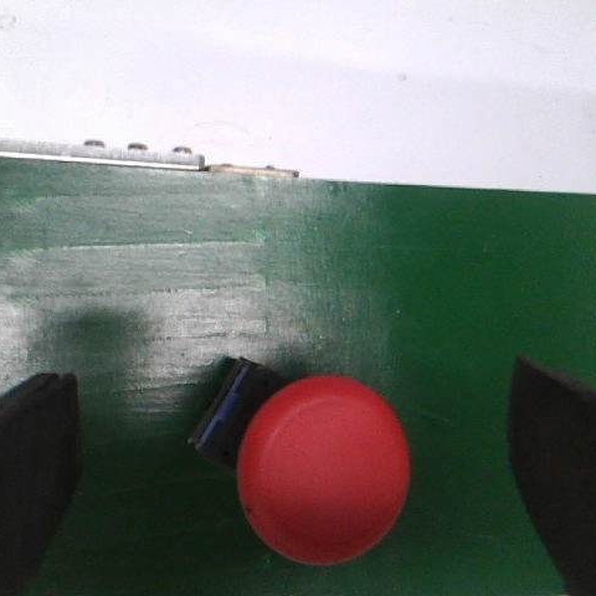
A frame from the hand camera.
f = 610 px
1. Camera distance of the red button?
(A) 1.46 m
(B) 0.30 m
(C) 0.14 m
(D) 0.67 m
(C)
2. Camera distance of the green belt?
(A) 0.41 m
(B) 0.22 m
(B)
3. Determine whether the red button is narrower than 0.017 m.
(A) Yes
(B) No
(B)
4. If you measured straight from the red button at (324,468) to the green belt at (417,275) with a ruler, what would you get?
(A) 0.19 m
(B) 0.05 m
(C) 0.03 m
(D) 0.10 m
(D)
